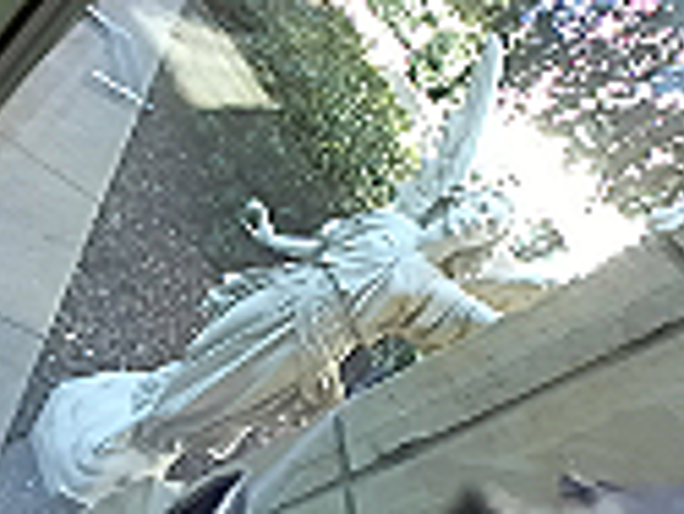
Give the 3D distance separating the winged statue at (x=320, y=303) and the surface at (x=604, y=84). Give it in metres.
Approximately 0.688 m.
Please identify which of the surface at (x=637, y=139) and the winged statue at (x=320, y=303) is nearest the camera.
The surface at (x=637, y=139).
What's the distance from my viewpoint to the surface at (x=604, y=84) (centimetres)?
Approximately 42.6 cm.
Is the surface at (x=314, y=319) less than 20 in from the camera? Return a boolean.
False
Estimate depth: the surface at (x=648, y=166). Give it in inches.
Approximately 16.4 in.
